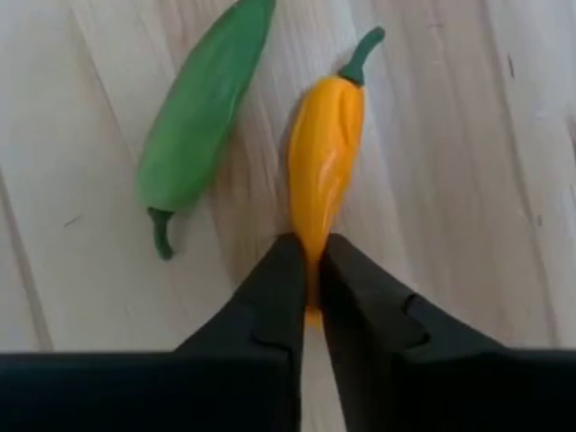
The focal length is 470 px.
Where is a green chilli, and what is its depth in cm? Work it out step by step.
Location: (192, 126)
Endpoints: (164, 102), (229, 128)
Apparent span = √((229 - 164)² + (128 - 102)²) = 70 px
Actual span ≈ 1.5 cm
Depth = focal length × actual span / apparent span = 470 × 1.5 / 70 = 10.1 cm
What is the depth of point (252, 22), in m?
0.100
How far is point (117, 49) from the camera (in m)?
0.106
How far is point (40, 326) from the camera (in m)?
0.108
